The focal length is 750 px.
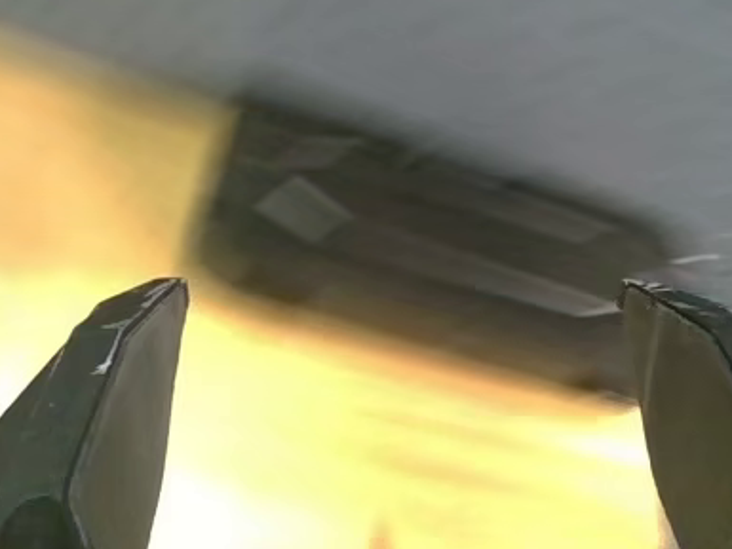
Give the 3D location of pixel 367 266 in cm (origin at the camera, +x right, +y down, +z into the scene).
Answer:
(0.1, -0.3, 25.9)

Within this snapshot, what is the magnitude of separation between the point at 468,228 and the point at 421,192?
0.022m

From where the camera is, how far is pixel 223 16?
253 mm

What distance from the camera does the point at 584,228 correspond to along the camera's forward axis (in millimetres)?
302

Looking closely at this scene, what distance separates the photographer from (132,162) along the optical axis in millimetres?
279

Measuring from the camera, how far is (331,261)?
255 millimetres

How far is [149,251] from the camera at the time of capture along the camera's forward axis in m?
0.265

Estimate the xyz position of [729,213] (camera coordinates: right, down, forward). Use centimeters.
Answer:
(15.1, -2.6, 31.6)

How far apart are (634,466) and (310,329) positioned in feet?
0.460

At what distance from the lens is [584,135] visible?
0.934ft

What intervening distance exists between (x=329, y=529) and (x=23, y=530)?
18.2cm

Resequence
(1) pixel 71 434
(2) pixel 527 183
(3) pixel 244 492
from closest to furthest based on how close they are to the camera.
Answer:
(1) pixel 71 434
(3) pixel 244 492
(2) pixel 527 183

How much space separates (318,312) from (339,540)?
75 millimetres

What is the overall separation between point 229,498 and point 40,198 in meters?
0.122

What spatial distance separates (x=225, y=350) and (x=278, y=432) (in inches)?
1.32

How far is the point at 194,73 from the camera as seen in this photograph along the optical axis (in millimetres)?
277

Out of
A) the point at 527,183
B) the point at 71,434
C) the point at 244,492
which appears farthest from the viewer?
the point at 527,183

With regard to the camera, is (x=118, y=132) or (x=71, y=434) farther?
(x=118, y=132)

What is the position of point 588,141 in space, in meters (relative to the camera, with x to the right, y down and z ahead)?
(0.085, -0.051, 0.287)

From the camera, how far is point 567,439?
0.968 ft

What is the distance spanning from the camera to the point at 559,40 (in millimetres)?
248

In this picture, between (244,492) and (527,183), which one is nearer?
(244,492)
